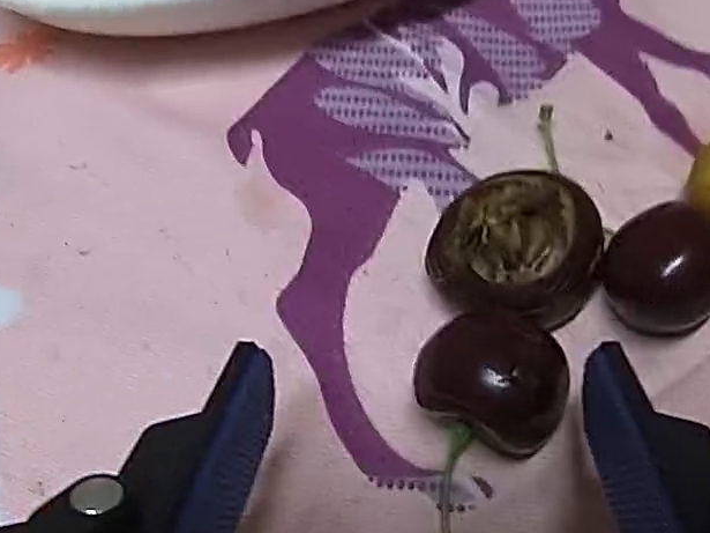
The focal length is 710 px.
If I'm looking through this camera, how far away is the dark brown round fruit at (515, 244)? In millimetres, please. 144 mm
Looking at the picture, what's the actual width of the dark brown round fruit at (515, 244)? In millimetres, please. 35 mm
